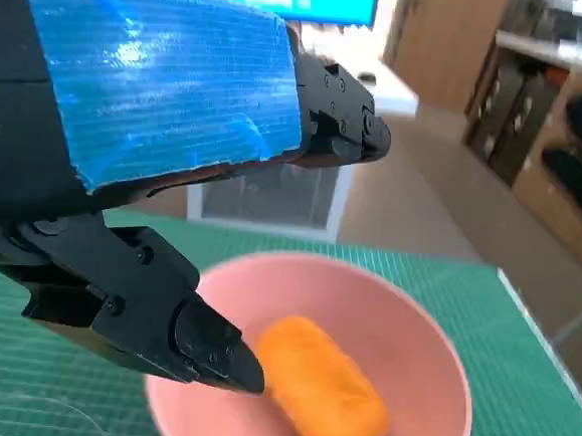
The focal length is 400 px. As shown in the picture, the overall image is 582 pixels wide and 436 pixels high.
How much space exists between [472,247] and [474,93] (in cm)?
153.7

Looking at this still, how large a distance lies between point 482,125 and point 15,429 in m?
2.936

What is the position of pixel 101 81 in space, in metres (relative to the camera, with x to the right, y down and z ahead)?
(-0.026, -0.019, 0.055)

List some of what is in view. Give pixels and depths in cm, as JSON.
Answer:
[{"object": "bowl", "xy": [423, 331], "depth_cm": 28.1}, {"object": "bread", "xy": [324, 387], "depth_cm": 27.0}]

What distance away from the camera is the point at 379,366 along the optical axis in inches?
11.99

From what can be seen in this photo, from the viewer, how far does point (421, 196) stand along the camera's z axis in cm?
216.0

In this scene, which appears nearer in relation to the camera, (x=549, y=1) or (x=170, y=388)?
(x=170, y=388)

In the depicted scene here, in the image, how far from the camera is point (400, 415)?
0.273 metres

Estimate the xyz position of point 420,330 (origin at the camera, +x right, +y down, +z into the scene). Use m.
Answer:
(0.095, 0.082, 0.284)

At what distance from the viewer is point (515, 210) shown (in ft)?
7.156

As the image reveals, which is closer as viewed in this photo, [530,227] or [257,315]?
[257,315]

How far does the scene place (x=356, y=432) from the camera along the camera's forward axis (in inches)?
9.77

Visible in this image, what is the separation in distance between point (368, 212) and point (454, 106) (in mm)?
1704

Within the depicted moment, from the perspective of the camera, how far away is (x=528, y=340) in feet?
1.349

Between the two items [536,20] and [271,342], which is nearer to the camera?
[271,342]

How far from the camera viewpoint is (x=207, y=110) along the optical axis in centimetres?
6.8

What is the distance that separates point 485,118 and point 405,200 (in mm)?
1077

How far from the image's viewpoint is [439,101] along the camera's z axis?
3.157 meters
